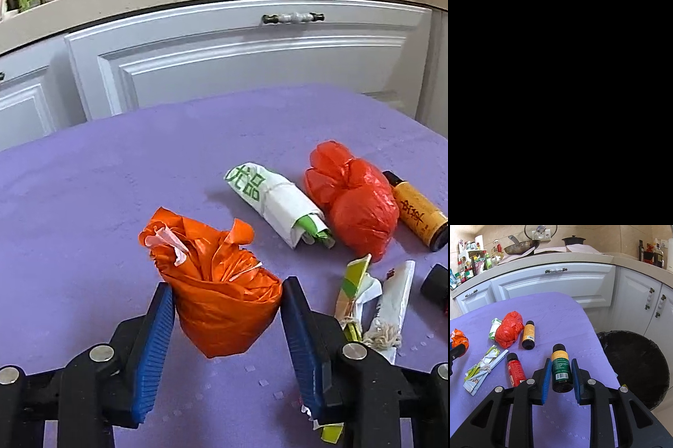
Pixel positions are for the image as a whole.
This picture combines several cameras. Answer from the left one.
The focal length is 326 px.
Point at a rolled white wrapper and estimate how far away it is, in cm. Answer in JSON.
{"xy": [276, 204], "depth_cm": 19.6}
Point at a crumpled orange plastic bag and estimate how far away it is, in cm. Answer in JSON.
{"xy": [218, 284], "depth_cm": 10.8}
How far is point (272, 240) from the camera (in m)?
0.20
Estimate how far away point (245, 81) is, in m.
0.56
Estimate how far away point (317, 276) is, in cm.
18.1
